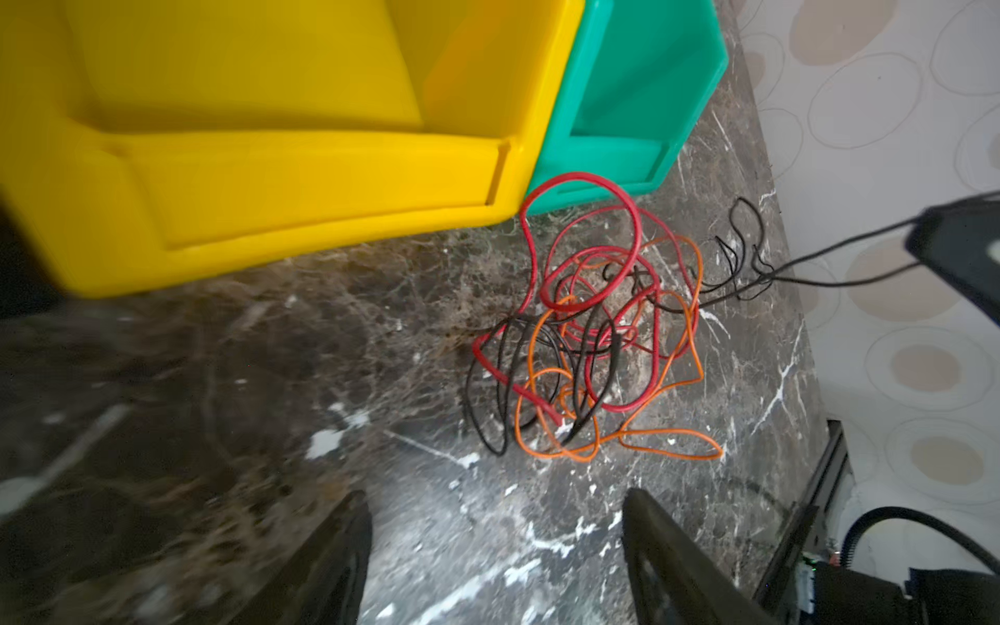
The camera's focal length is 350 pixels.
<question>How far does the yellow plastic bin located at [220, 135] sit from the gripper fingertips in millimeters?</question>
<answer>103</answer>
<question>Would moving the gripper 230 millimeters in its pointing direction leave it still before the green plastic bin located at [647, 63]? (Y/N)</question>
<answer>N</answer>
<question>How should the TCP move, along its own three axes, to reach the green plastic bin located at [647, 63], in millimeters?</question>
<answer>86 right, 116 up, 166 forward</answer>
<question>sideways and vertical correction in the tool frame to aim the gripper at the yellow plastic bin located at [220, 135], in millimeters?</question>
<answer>54 left, 86 up</answer>
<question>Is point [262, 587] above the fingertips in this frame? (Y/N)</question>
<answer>N</answer>
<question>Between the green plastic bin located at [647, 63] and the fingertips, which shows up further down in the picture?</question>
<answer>the fingertips</answer>
